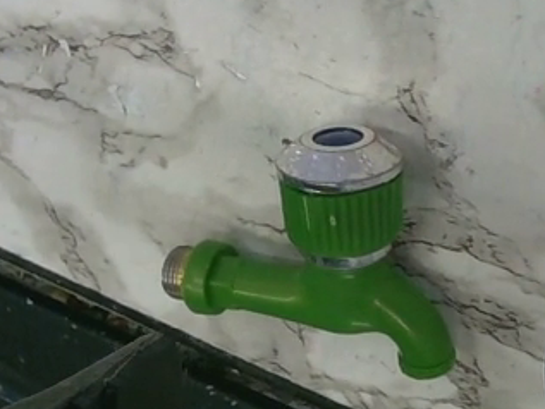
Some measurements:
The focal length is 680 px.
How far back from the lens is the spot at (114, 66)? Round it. 26 cm
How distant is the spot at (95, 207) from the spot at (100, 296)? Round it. 4 cm
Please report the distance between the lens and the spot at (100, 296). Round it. 30 cm
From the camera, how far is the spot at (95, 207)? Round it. 29 cm
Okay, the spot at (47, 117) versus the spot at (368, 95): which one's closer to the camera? The spot at (368, 95)
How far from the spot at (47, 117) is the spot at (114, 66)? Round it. 4 cm
